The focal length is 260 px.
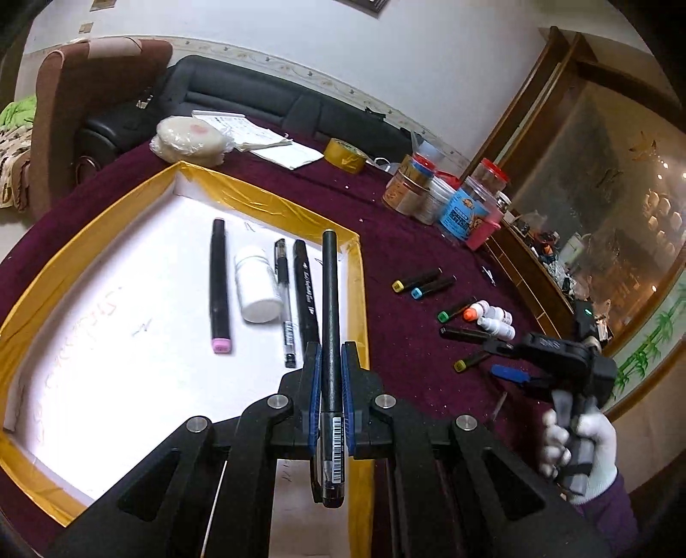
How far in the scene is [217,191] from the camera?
0.268 meters

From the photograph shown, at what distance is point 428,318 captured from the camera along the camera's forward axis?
1.087ft

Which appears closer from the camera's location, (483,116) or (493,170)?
(493,170)

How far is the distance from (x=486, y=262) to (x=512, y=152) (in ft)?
3.916

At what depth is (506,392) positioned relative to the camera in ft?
0.985

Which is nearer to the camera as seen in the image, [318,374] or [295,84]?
[318,374]

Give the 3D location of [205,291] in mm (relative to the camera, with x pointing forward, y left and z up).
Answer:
(196, 101, -7)

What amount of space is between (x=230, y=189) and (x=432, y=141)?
6.059 ft

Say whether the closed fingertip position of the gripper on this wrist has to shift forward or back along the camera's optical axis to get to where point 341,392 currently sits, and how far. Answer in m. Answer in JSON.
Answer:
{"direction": "back", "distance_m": 0.026}

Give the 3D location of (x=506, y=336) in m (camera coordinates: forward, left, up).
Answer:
(0.382, -0.309, -0.094)

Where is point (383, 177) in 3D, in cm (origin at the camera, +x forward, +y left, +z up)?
(71.6, -15.5, 30.4)

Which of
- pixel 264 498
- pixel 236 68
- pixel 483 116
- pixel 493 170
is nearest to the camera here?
pixel 264 498

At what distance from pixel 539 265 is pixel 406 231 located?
2.960ft

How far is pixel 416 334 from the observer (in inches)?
11.70

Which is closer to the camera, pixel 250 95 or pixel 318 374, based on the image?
pixel 318 374

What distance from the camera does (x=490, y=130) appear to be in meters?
1.506

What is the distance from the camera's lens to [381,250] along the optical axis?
0.395 m

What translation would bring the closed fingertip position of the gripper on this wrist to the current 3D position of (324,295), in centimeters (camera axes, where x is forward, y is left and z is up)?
(0.4, 0.3, 2.8)

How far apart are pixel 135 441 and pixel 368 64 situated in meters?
1.896

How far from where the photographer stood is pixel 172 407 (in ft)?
0.413

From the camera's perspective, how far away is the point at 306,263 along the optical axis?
263mm

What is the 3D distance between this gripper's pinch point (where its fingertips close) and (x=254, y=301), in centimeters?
8.3

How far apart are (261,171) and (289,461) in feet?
1.316

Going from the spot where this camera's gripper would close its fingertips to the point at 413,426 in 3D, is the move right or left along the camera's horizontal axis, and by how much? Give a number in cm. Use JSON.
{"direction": "right", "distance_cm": 2.4}

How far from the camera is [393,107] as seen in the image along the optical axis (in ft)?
4.765

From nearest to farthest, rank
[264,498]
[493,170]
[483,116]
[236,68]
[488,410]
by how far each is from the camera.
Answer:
[264,498]
[488,410]
[493,170]
[236,68]
[483,116]

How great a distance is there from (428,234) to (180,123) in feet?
1.737
